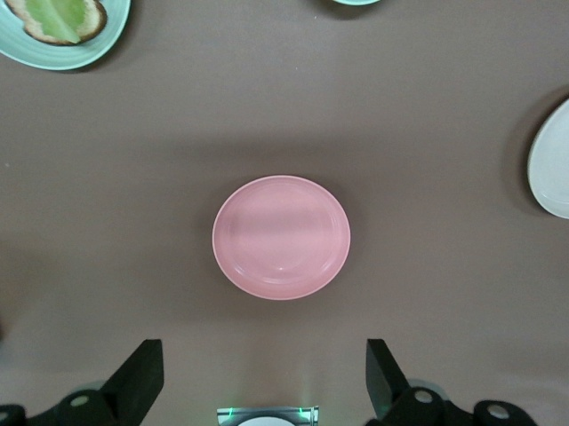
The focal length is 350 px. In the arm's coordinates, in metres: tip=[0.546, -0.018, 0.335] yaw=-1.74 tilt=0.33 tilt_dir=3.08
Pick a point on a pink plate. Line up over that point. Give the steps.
Pink plate: pixel (280, 237)
Where the gripper would land: (269, 163)
Error right in the picture: about 0.012 m
Error up in the picture: about -0.113 m
Picture right, in the arm's axes = (cos(yaw), sin(yaw)) = (cos(-1.74), sin(-1.74)) = (-0.168, -0.986)
Picture up, in the arm's axes = (-sin(yaw), cos(yaw)) = (0.986, -0.168)
Move = error right * picture right + error up * picture up = 0.012 * (-0.168, -0.986) + (-0.113) * (0.986, -0.168) = (-0.113, 0.007) m
New position = tip + move = (0.546, -0.018) + (-0.113, 0.007) = (0.433, -0.011) m
Distance to move = sqrt((-0.113)^2 + 0.007^2) = 0.113 m
Lined up already (within 0.02 m)? 0.113 >= 0.02, so no
